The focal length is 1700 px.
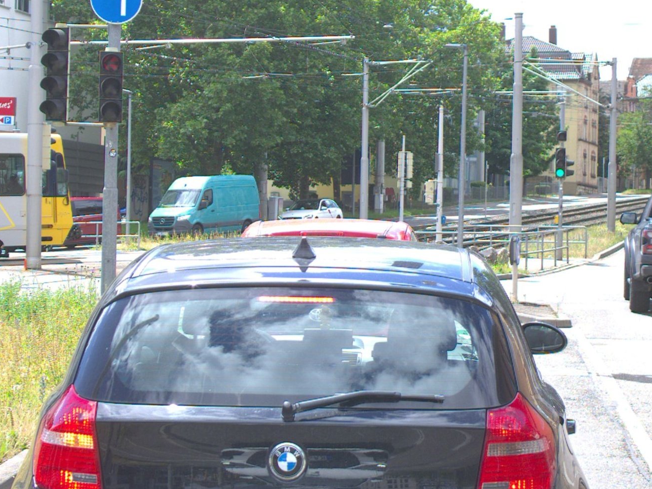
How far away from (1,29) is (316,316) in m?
66.9

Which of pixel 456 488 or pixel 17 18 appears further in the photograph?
pixel 17 18

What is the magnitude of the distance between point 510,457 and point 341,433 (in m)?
0.45

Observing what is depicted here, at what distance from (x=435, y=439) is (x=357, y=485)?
253 millimetres

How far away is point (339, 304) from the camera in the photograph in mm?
4599

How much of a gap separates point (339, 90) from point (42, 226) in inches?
1319

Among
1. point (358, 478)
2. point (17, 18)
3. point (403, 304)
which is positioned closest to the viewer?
point (358, 478)

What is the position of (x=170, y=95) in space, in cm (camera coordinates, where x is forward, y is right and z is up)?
(7711, -708, 672)

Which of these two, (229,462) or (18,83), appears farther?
(18,83)

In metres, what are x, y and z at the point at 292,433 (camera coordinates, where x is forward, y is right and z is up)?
(4.38, -0.09, -0.48)

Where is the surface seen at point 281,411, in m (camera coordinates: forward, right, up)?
(4.32, -0.11, -0.42)

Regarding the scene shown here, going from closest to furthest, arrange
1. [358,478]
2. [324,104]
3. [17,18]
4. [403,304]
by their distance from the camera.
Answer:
[358,478], [403,304], [17,18], [324,104]

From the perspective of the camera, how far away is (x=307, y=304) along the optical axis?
184 inches

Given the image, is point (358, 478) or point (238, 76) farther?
point (238, 76)

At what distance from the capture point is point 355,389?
16.2 feet

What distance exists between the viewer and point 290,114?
72.3 metres

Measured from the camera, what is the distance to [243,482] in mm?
4388

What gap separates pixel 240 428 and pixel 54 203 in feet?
119

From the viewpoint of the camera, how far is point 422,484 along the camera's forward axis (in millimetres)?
4358

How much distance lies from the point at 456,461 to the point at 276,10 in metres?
68.3

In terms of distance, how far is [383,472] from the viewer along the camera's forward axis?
14.1ft

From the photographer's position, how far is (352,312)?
4.64 m

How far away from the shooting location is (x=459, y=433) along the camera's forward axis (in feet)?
14.6
